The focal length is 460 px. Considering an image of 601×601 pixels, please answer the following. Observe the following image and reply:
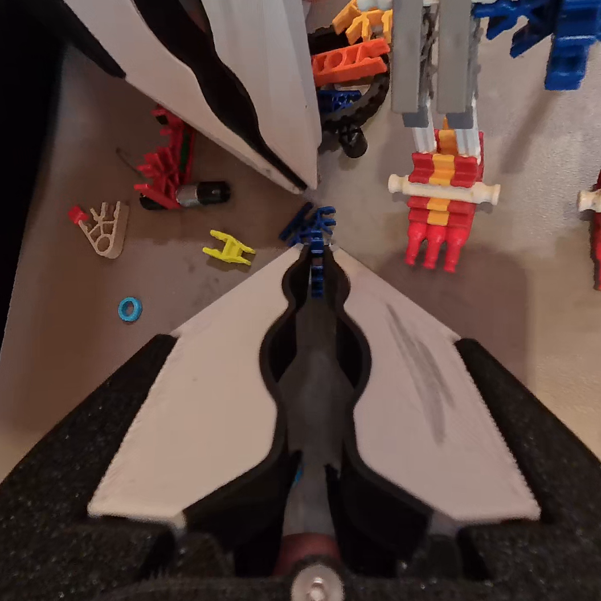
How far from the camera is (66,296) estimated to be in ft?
0.67

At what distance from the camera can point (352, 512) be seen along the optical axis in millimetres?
80

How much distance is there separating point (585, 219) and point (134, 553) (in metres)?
0.14

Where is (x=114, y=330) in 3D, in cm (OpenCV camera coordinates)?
(-7.6, 1.2, 19.3)

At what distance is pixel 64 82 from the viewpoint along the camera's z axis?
0.766ft

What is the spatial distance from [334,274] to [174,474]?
0.07 meters

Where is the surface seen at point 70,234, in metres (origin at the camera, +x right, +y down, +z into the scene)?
(-0.103, -0.030, 0.212)

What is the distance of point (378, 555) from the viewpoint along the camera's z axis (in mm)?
137

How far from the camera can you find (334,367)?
6.12 inches

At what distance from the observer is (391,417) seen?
7.8cm

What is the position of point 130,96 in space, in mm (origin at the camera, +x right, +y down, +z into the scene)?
(-77, -94, 215)

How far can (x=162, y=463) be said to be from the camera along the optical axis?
0.07 meters

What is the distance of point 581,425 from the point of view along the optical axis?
12.5 cm

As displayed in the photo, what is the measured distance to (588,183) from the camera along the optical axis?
137 mm
